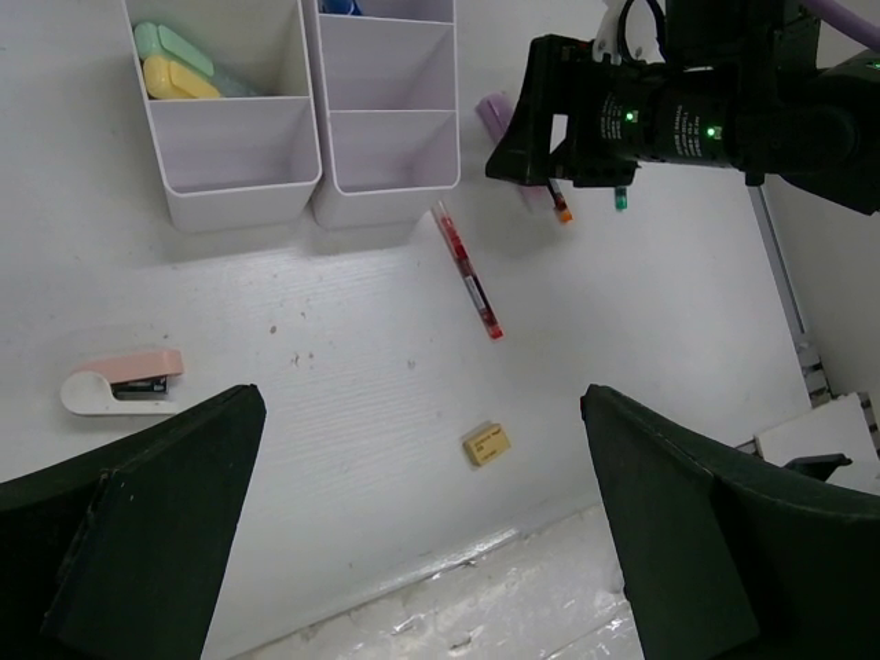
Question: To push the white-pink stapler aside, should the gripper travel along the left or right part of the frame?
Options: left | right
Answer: left

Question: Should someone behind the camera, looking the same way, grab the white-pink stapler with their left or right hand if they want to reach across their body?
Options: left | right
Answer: right

